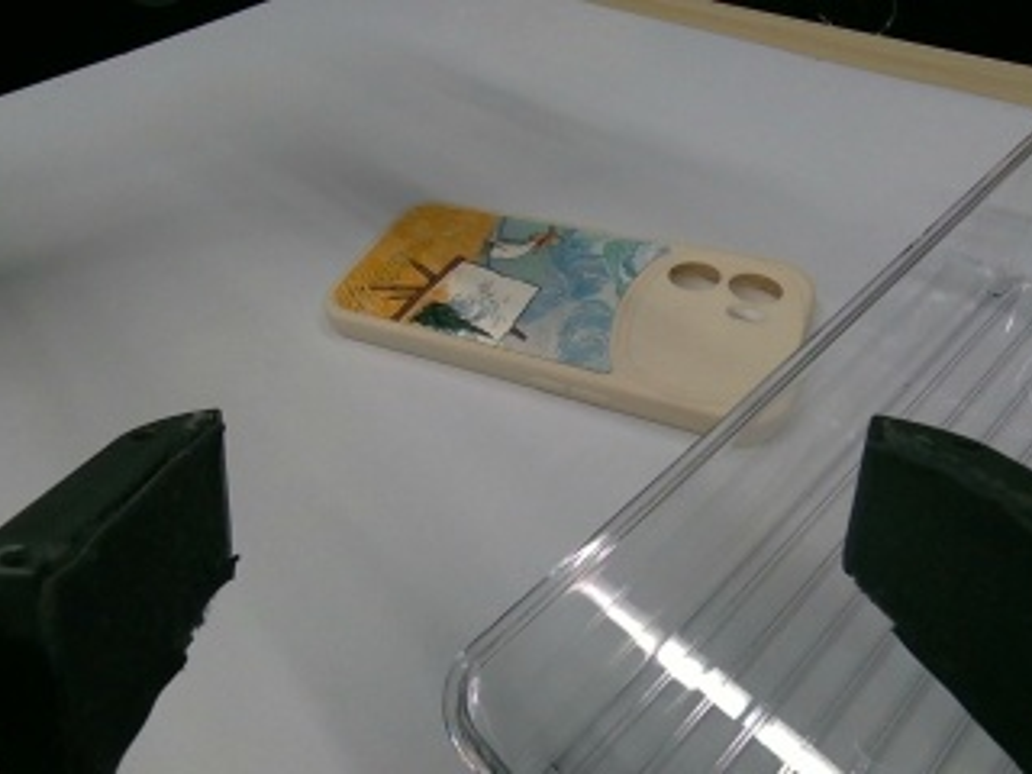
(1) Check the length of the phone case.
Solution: 16.0 centimeters.
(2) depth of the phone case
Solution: 23.5 centimeters.
